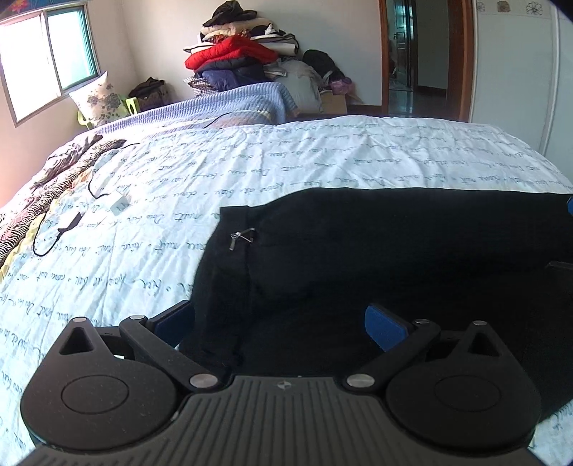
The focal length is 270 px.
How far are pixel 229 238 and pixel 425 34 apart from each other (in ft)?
14.20

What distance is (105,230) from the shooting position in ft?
1.31

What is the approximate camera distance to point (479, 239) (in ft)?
0.87

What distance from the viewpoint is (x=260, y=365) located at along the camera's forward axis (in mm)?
207

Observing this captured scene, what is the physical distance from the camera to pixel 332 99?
201.0cm

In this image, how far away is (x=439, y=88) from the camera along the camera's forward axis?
10.135 feet

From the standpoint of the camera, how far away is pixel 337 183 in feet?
1.35

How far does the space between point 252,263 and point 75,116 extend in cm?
247.3

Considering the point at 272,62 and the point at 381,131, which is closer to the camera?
the point at 381,131

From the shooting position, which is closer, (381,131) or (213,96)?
(381,131)

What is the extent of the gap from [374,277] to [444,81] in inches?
171.09

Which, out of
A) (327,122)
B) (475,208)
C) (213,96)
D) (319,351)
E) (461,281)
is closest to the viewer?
(319,351)

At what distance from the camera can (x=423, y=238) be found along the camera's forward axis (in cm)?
28.4

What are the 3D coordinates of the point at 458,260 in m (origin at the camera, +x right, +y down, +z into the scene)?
(0.196, 0.022, 0.253)

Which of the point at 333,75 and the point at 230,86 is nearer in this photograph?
the point at 230,86

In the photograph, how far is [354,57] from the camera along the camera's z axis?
6.624 feet

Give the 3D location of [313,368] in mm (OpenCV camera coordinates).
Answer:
(24, 104, 198)

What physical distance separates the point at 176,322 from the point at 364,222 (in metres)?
0.26

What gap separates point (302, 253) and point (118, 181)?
20.87 inches

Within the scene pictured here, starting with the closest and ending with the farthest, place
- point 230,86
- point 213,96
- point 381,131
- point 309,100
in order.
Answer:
point 381,131 → point 213,96 → point 230,86 → point 309,100

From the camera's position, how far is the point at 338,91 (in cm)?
200.3

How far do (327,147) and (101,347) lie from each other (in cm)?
53.0

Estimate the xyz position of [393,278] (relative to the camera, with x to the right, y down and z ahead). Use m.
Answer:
(0.110, 0.039, 0.252)
